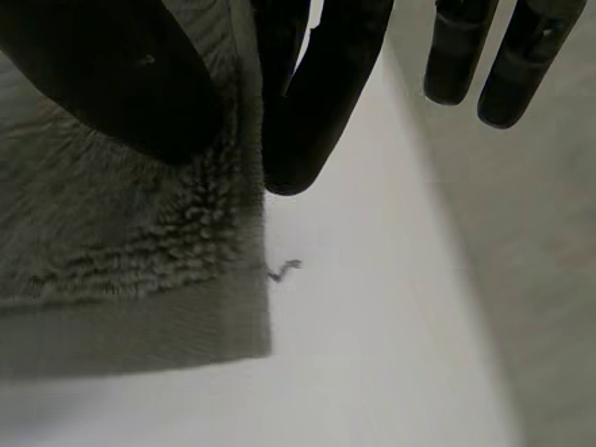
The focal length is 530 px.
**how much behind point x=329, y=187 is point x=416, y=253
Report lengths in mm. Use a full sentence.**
Point x=416, y=253 sits deeper in the scene than point x=329, y=187, by 91 mm.

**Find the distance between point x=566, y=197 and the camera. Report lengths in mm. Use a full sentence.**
The depth at point x=566, y=197 is 564 mm.

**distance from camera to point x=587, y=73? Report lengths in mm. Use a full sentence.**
In camera coordinates, point x=587, y=73 has a depth of 538 mm.

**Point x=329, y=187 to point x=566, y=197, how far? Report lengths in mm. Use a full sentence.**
distance from point x=329, y=187 to point x=566, y=197 is roughly 266 mm

